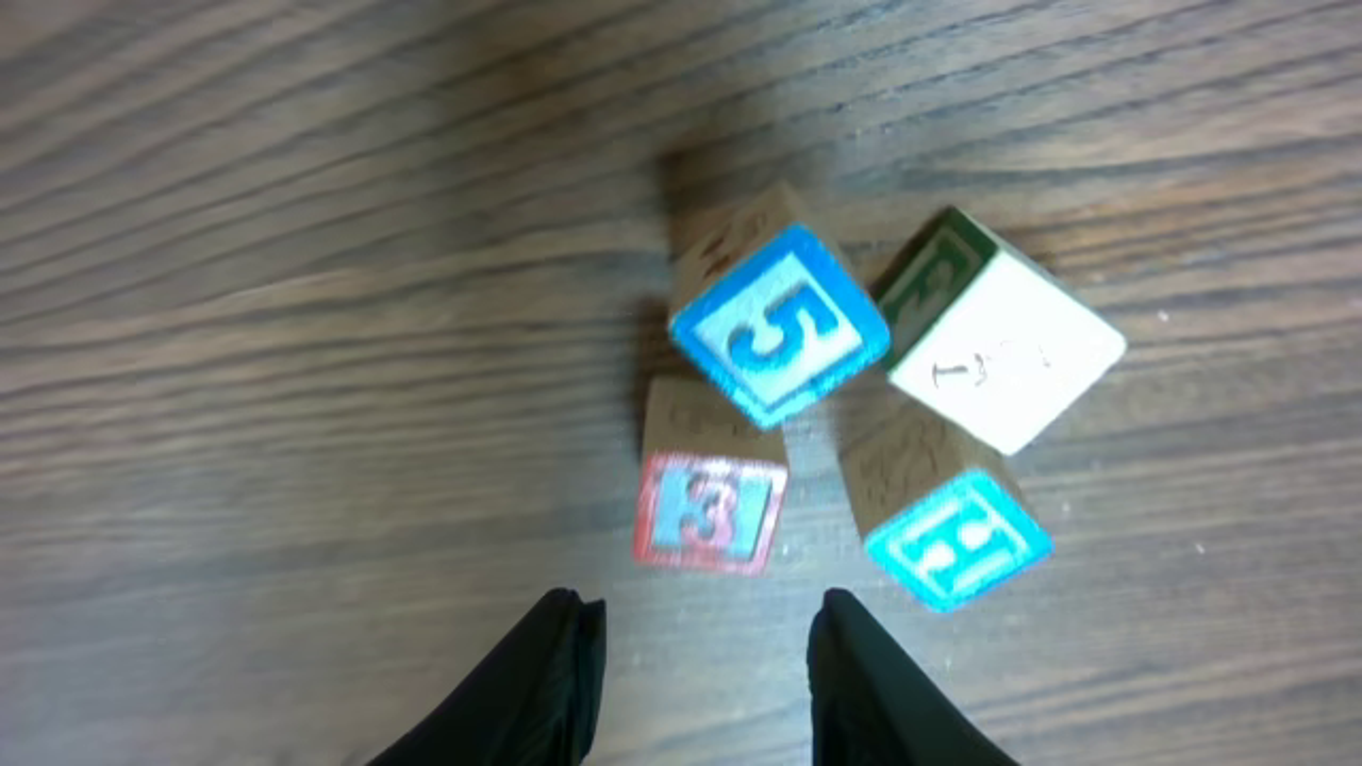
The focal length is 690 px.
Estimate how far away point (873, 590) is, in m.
0.196
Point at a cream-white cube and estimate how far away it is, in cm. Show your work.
Pixel: (1005, 347)
Opposite edges: (900, 275), (1070, 402)
Apparent size = sqrt((1070 - 900)^2 + (402 - 275)^2) = 212 px
Physical size: about 4.0 cm
Distance from the camera = focal length * physical size / apparent size = 690 * 4.0 / 212 = 13.0 cm
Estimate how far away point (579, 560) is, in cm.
19.3
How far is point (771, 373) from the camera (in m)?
0.127
